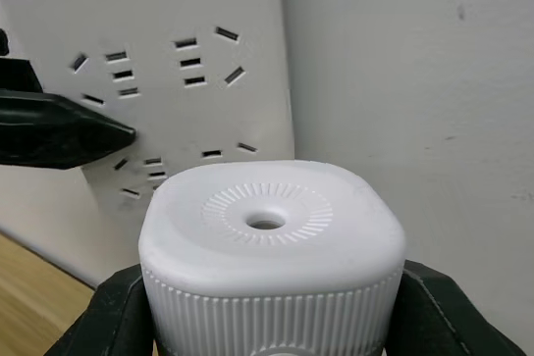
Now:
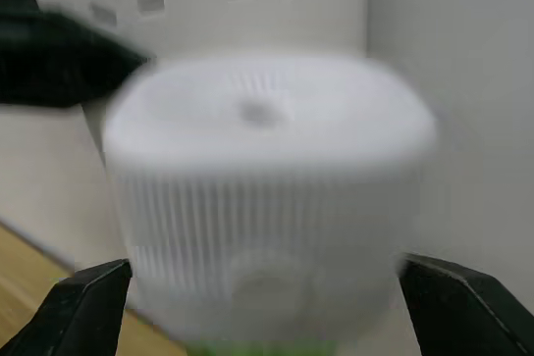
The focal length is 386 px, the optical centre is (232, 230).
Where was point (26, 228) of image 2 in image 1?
[23, 233]
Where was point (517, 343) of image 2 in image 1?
on the gripper
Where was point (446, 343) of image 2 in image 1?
on the gripper
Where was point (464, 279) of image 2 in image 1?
on the gripper
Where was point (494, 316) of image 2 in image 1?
on the gripper
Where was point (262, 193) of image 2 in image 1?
moved
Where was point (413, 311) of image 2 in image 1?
on the gripper
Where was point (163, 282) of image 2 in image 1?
moved
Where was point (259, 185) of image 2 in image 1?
moved
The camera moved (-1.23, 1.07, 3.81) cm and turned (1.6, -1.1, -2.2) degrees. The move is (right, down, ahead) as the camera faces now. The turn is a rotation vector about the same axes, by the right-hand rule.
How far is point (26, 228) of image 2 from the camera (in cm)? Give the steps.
Same point in image 1: (23, 233)
Lens distortion: small
Corrected for the turn = (23, 233) rotated by (-1.6, 1.1, 2.2) degrees = (32, 236)
Parallax in y = 236 - 228 = 8 px, too small to triangulate
Depth ≈ 51.0 cm
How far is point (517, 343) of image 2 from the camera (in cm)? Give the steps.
Same point in image 1: it moves with the camera, so can't triangulate
Depth ≈ 6.1 cm
